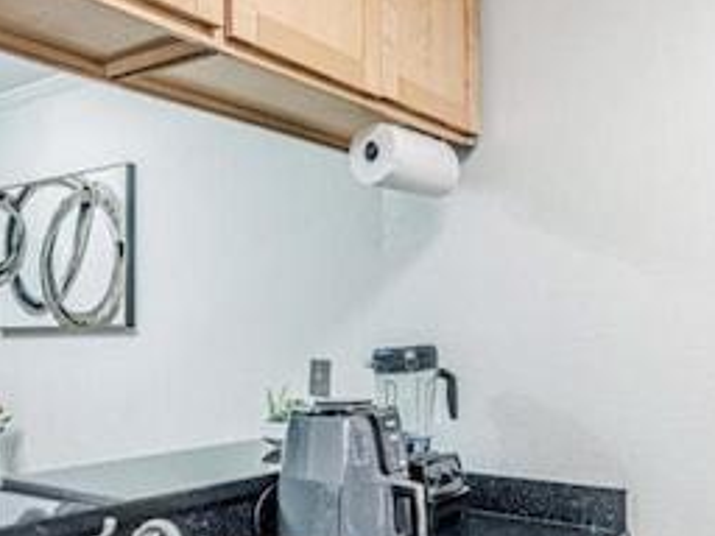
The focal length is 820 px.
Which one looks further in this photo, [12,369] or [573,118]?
[12,369]

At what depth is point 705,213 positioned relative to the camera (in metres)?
1.77

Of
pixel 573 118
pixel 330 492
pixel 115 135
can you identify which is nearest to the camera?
pixel 330 492

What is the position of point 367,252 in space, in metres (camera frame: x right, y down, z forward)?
(0.03, -0.03, 2.34)

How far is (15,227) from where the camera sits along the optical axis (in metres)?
3.46

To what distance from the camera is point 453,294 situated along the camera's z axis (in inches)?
83.7

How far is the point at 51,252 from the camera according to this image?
131 inches

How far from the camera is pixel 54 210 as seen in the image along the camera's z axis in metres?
3.32

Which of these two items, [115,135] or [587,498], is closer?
[587,498]

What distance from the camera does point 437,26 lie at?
6.47 feet

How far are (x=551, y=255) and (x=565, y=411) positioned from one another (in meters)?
0.37

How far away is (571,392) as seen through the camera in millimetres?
1910

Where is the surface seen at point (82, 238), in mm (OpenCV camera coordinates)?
(-1037, -96, 3217)

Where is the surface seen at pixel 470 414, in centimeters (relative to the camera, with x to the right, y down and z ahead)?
(29, 38, 208)

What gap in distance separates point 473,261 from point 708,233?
0.57 m

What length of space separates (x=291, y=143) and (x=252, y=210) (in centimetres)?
25

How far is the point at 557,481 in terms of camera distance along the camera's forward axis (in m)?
1.91

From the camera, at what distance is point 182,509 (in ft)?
5.28

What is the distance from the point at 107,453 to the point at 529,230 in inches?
74.1

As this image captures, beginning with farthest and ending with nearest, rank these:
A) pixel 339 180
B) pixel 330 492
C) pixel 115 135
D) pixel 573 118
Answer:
1. pixel 115 135
2. pixel 339 180
3. pixel 573 118
4. pixel 330 492

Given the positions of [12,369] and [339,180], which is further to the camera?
[12,369]

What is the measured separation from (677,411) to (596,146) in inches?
25.0

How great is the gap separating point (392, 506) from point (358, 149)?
80 centimetres
